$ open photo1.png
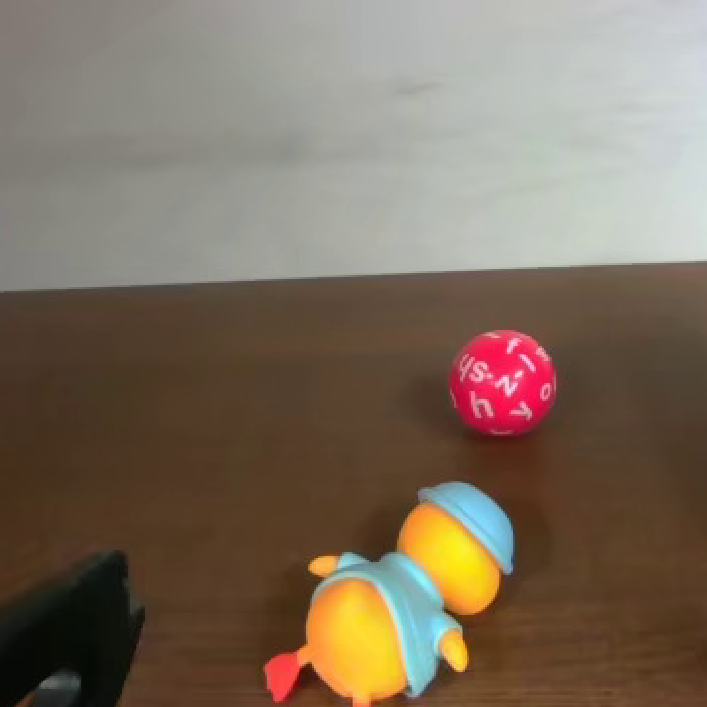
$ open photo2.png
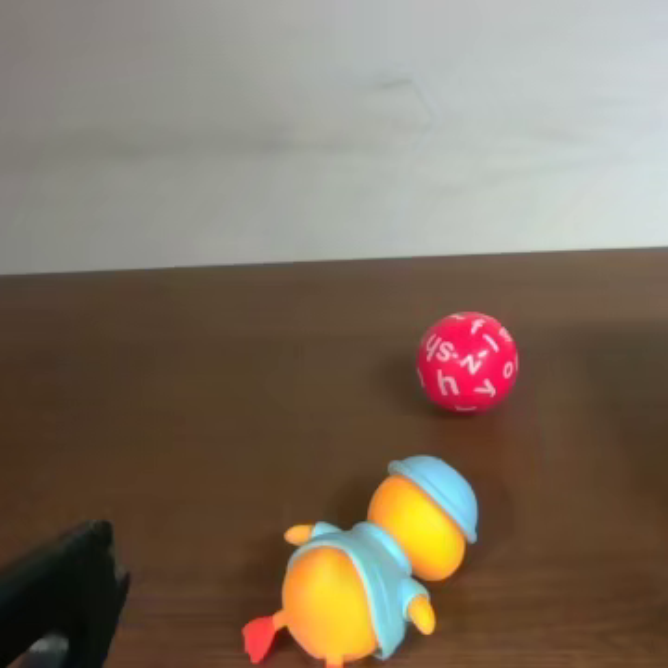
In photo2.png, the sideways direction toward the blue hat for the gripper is right.
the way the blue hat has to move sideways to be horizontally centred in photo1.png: left.
